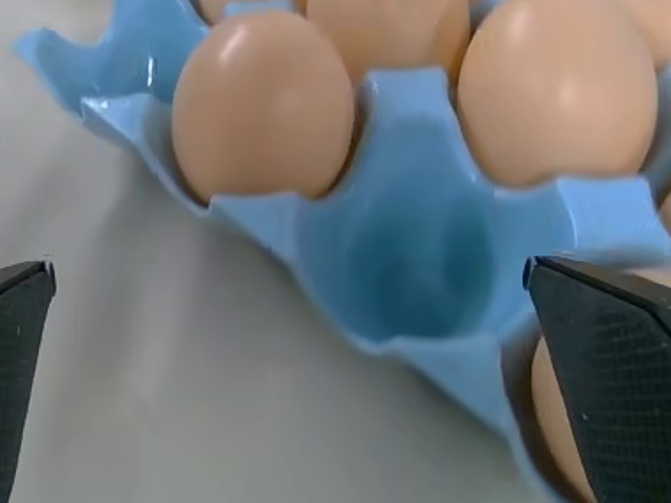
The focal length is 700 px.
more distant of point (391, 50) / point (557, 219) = point (391, 50)
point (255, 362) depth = 15cm
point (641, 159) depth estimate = 16cm
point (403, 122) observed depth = 16cm
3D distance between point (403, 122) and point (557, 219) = 4cm
